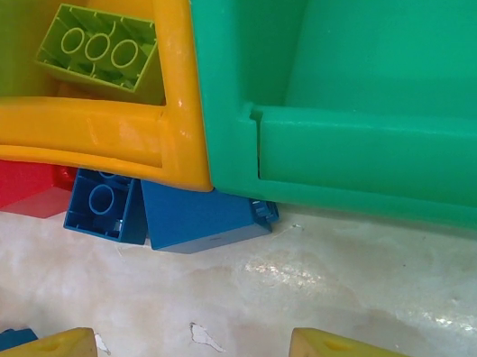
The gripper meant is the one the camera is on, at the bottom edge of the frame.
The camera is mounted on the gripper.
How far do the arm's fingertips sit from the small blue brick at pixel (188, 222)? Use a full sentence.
From the end effector fingertips to the small blue brick at pixel (188, 222) it is 4.4 cm.
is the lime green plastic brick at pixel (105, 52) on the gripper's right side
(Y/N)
N
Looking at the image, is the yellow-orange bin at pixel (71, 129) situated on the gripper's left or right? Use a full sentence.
To center on the yellow-orange bin, the arm must translate left.
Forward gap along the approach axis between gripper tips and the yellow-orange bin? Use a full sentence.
To be level with the yellow-orange bin, the gripper must still advance 6.3 cm.
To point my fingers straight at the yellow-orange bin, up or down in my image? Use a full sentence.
In my own camera frame, to point at the yellow-orange bin I have to go up.
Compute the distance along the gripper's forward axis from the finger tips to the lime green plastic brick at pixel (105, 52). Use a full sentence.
For the fingertips to be even with the lime green plastic brick at pixel (105, 52), the arm must advance 9.8 cm.
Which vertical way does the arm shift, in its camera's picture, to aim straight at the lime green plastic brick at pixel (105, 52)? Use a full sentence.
In my own camera frame, to point at the lime green plastic brick at pixel (105, 52) I have to go up.
